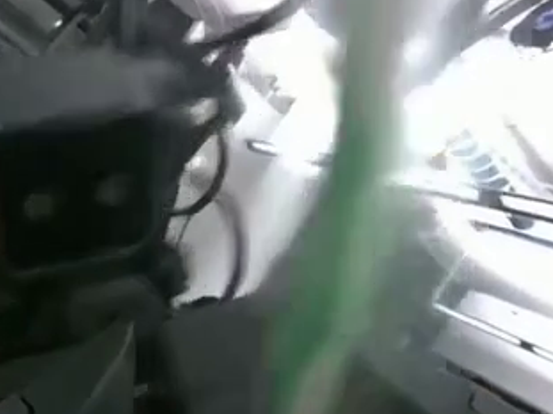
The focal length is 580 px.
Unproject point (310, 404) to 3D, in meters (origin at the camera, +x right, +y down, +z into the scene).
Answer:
(0.004, 0.024, 0.071)

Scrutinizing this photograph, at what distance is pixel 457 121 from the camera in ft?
11.882

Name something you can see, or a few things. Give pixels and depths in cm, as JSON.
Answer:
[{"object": "brush", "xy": [336, 253], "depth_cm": 6.6}]

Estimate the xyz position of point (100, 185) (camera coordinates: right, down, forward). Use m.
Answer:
(-0.044, -0.005, 0.141)

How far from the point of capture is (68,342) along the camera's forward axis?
0.139m

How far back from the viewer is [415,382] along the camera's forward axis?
8.0 centimetres

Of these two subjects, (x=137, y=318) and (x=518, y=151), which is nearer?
(x=137, y=318)

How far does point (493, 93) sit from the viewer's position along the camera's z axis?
369.9 cm

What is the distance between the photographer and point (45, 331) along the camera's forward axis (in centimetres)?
13.8

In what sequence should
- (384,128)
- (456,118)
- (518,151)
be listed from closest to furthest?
(384,128)
(456,118)
(518,151)

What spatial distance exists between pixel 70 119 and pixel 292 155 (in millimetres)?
4762

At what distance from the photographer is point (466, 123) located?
145.43 inches

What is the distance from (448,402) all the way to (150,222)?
0.103m

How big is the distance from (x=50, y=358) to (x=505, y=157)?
4081 millimetres

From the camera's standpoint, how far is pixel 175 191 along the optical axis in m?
0.160

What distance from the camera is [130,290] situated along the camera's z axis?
0.151 meters

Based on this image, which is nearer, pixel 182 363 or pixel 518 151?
pixel 182 363

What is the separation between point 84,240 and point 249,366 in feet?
0.179
